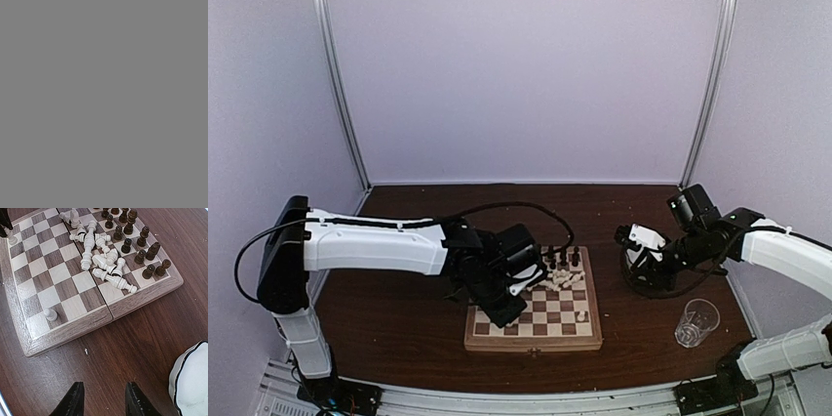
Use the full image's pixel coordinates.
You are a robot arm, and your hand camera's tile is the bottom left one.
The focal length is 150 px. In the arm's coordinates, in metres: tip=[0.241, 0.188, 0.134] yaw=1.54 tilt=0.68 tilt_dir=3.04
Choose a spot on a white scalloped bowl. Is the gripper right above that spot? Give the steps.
White scalloped bowl: at (206, 379)
Going straight down, the gripper lands at: (99, 367)
Offset right in the image ≈ 0.194 m
Offset up in the image ≈ -0.043 m
Image right, in the arm's axes = (cos(yaw), sin(yaw)) = (cos(1.54), sin(1.54)) = (0.031, 1.000)
Image up, in the arm's axes = (-sin(yaw), cos(yaw)) = (-1.000, 0.031)
Move = offset right * image right + offset up * image up = 0.194 * (0.031, 1.000) + (-0.043) * (-1.000, 0.031) = (0.049, 0.193) m
Target = tip + move = (0.241, 0.188) + (0.049, 0.193) = (0.290, 0.381) m
Length of the move = sqrt(0.049^2 + 0.193^2) = 0.199 m
Lined up (within 0.02 m)? 0.199 >= 0.02, so no
